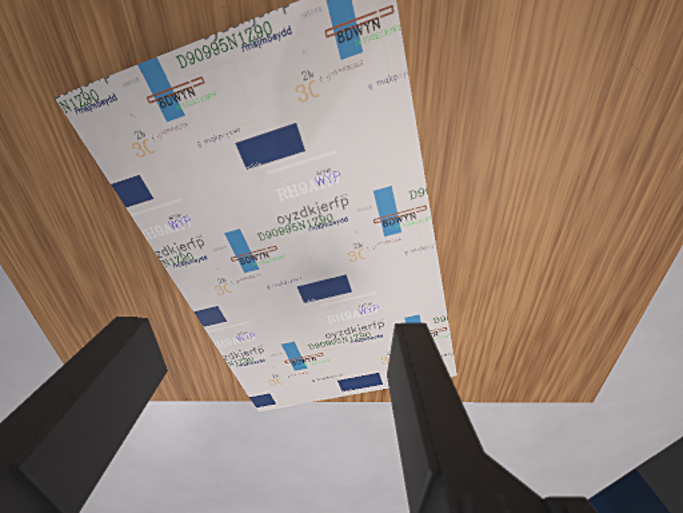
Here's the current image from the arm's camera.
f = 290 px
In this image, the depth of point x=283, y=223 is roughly 123 millimeters.
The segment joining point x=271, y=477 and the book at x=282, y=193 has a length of 289 millimeters.
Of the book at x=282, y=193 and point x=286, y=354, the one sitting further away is point x=286, y=354.
